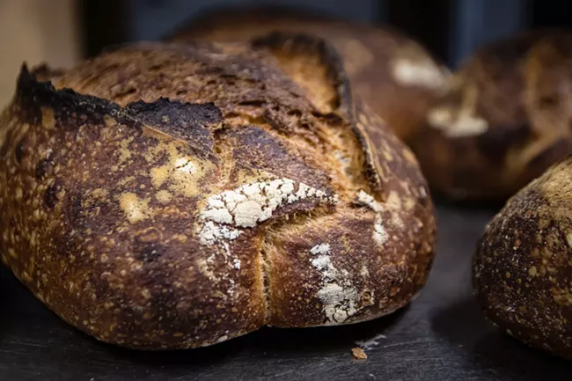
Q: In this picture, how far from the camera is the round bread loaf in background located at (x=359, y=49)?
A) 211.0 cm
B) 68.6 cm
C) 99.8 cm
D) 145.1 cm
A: B)
